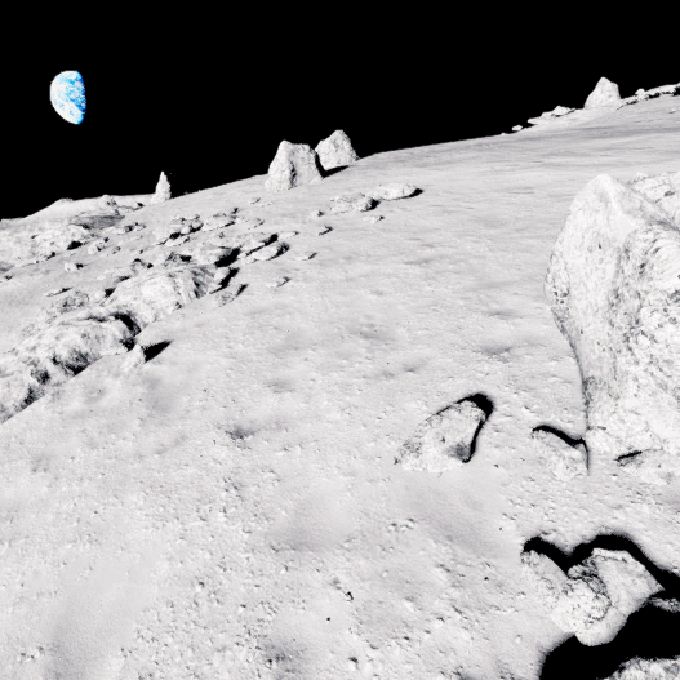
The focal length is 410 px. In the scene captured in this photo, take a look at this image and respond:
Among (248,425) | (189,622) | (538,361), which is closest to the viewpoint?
(189,622)

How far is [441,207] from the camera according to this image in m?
13.8

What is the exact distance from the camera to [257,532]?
4.87m

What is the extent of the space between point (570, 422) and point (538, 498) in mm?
1239

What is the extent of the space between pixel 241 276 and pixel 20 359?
5.67m

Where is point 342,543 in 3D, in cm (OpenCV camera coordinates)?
(4, 228, 446)

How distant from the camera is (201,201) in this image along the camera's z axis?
27.6 metres

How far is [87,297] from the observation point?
43.9 feet

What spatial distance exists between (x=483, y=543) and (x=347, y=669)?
1.73 meters

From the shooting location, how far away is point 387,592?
3.90 m

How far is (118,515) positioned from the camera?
567 cm

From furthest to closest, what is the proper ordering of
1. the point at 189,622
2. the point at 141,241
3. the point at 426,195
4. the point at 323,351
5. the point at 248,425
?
the point at 141,241 → the point at 426,195 → the point at 323,351 → the point at 248,425 → the point at 189,622

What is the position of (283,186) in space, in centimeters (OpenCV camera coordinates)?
(-304, -836, 2351)

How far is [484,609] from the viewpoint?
3558 millimetres

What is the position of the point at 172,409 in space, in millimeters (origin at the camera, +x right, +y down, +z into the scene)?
(-2985, 1264, 7473)

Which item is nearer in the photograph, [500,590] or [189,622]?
[500,590]

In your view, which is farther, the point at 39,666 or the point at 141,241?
the point at 141,241

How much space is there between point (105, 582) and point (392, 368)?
4823 millimetres

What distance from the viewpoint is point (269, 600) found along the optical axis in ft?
13.6

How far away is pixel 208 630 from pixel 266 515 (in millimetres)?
1311

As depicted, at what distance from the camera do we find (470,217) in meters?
12.2

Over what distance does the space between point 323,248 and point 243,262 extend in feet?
8.43

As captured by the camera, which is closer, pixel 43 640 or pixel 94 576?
pixel 43 640
